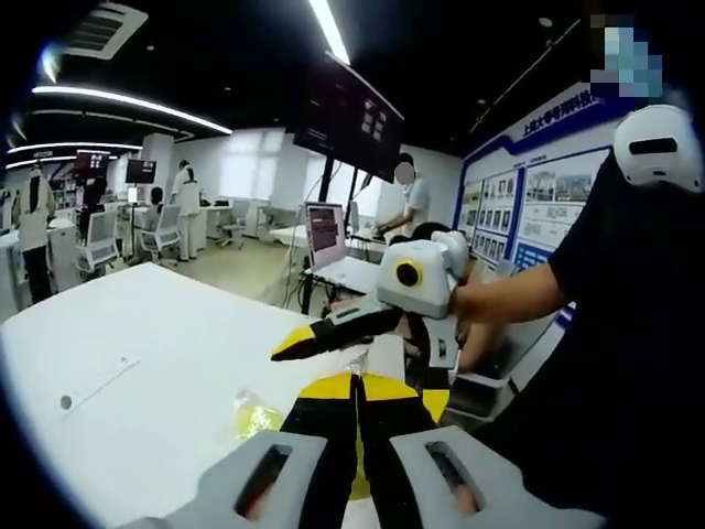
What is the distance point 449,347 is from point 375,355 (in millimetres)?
426

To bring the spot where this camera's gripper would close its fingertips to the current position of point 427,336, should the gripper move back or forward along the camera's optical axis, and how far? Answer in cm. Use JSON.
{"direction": "forward", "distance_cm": 6.9}

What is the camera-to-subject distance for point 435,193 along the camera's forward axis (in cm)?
425.5

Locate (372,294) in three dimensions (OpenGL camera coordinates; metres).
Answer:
(0.017, -0.032, -0.249)

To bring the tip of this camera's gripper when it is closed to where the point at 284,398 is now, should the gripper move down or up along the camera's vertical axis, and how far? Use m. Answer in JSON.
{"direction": "down", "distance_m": 0.202}

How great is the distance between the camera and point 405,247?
0.677 ft

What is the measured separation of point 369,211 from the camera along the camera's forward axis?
456.6cm

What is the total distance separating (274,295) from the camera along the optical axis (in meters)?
2.508

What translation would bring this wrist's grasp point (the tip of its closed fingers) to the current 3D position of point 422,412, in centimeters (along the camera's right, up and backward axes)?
(2.4, 0.1, 6.0)

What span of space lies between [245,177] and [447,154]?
171.79 inches

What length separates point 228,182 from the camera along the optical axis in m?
4.553

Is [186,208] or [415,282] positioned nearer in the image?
[415,282]

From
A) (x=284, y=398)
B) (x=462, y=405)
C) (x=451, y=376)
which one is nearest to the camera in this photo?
(x=451, y=376)

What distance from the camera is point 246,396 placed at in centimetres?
33.7

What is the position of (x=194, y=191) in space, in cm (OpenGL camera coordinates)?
(-233.7, 105.7, -264.5)

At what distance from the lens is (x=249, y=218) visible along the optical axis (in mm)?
4588

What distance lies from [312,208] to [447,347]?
702 mm

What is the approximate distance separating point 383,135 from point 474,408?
1245mm

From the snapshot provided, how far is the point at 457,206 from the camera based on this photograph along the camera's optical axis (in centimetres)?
408.1

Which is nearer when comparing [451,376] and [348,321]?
[451,376]

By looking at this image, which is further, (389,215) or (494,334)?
(389,215)

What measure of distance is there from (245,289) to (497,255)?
2.905 meters

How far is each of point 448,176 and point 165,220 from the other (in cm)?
479.9

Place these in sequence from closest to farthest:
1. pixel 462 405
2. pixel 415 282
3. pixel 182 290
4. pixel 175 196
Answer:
pixel 415 282, pixel 182 290, pixel 462 405, pixel 175 196

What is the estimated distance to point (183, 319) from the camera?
20.11 inches

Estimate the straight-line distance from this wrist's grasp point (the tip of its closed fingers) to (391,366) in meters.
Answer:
0.464

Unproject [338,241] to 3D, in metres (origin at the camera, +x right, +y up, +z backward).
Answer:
(-0.077, 0.097, -0.987)
